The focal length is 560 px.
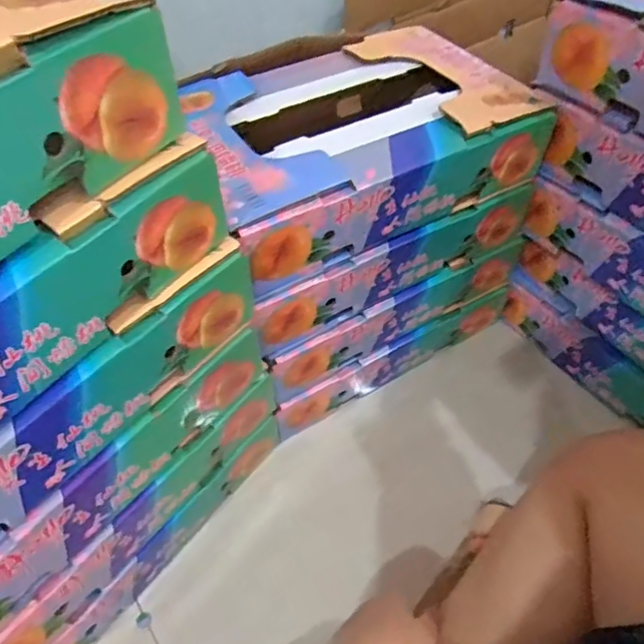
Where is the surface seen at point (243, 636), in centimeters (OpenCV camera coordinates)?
(-8.9, 35.5, 63.6)

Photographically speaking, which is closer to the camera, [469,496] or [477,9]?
[469,496]

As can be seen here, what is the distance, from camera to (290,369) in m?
0.67

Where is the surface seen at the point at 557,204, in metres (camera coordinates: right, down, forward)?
(0.290, -0.145, 0.695)

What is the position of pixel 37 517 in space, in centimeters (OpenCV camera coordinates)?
(-22.1, 15.1, 43.8)

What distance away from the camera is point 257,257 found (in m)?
0.52

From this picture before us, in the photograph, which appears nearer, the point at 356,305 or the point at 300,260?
the point at 300,260

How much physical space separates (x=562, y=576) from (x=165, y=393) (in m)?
0.37

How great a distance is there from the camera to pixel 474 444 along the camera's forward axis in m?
0.78

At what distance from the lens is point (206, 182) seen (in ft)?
1.41

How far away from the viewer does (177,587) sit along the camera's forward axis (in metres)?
0.65

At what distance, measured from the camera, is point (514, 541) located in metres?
0.52

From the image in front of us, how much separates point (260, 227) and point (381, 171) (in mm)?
139

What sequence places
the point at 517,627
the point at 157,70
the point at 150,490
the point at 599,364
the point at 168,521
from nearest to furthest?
the point at 157,70 < the point at 517,627 < the point at 150,490 < the point at 168,521 < the point at 599,364

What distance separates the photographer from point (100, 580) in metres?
0.56

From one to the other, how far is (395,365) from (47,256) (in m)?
0.55

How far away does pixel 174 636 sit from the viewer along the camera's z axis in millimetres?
624

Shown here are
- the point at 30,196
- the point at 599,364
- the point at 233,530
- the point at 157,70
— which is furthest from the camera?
the point at 599,364

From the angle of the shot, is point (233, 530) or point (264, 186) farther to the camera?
point (233, 530)

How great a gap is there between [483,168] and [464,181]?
25 mm

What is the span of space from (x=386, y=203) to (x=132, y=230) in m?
0.28

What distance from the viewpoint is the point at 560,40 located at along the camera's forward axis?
0.59 metres

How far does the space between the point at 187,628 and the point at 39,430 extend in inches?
14.04
